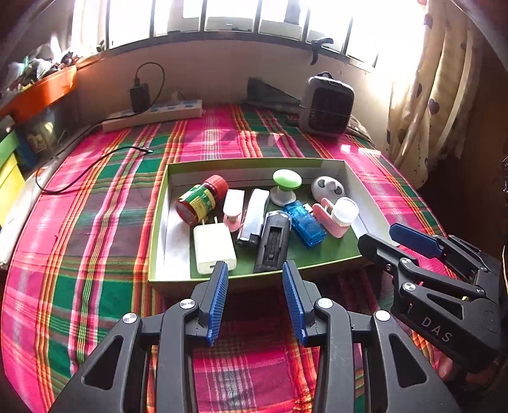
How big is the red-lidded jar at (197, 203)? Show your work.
Real size ≈ 6.1 cm
Opposite edges: (180, 217), (226, 182)
Size in pixels = √((226 − 180)² + (217 − 182)²) = 58 px
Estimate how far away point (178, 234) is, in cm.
18.8
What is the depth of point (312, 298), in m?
0.08
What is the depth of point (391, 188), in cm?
30.2
